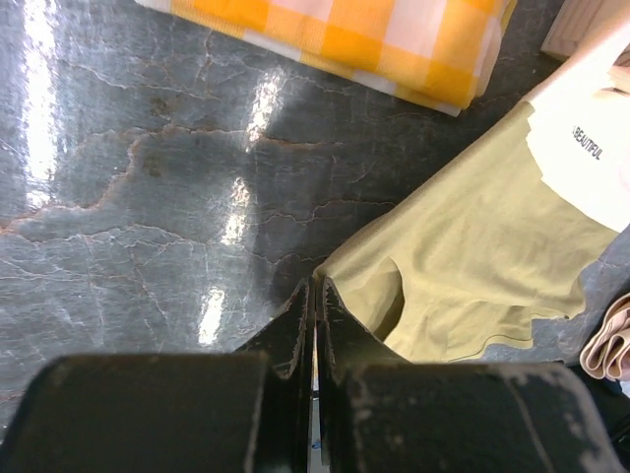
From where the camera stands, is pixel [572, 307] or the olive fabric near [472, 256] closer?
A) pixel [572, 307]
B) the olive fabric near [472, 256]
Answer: B
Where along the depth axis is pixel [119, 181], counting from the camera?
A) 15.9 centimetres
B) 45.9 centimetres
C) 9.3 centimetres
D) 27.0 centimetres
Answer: A
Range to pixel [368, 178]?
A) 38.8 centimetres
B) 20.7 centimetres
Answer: B
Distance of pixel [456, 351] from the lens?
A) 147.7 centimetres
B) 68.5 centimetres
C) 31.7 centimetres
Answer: C
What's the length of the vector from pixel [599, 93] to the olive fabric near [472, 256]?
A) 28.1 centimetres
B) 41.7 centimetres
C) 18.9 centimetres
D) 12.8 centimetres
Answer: D
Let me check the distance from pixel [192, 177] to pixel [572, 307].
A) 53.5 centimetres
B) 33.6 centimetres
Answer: B
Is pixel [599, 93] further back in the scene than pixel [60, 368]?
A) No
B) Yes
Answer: B
